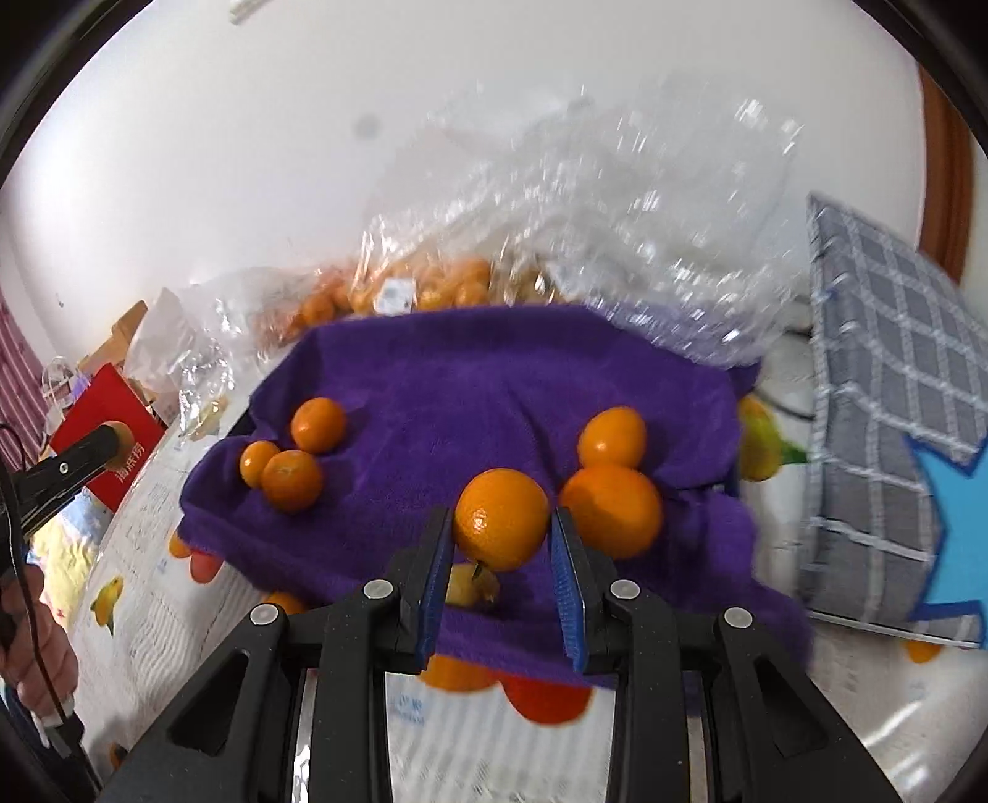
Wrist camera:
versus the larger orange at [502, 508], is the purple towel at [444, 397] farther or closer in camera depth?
farther
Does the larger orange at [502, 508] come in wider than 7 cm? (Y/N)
N
